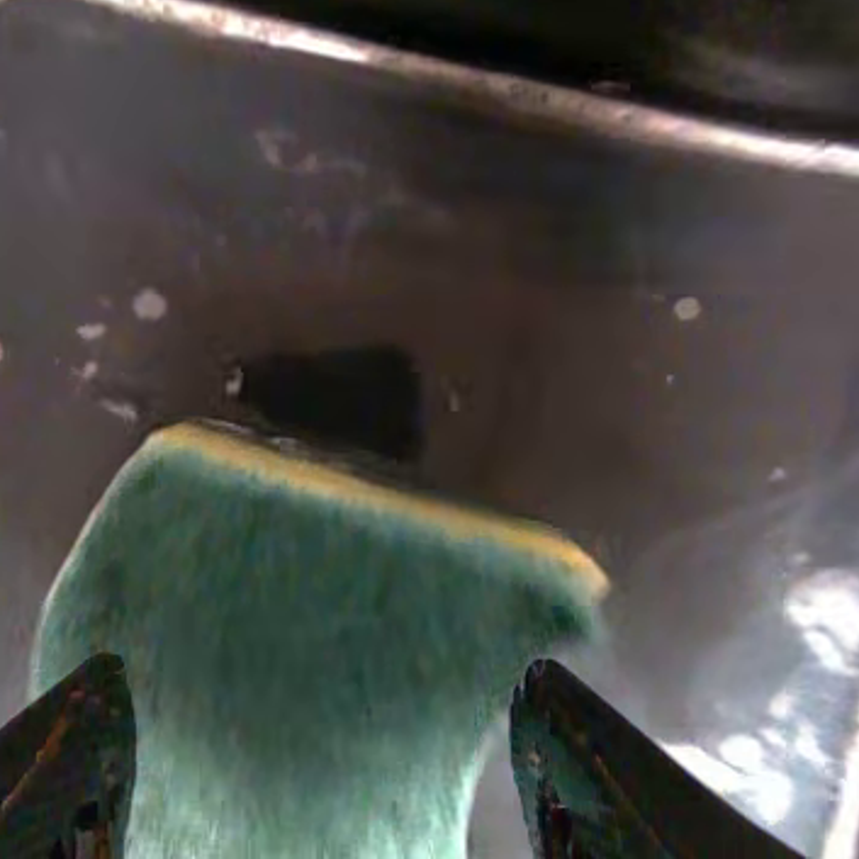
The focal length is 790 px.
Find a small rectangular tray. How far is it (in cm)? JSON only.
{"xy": [677, 295], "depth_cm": 12.7}
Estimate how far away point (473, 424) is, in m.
0.13
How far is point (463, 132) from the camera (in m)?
0.13
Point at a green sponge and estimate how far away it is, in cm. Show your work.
Pixel: (327, 612)
Edge pixels: (47, 604), (480, 737)
Size in pixels = sqrt((480 - 47)^2 + (737 - 604)^2) = 453 px
Physical size ≈ 6.5 cm
Distance = focal length * physical size / size in pixels = 790 * 6.5 / 453 = 11.3 cm
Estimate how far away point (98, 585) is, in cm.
11.3
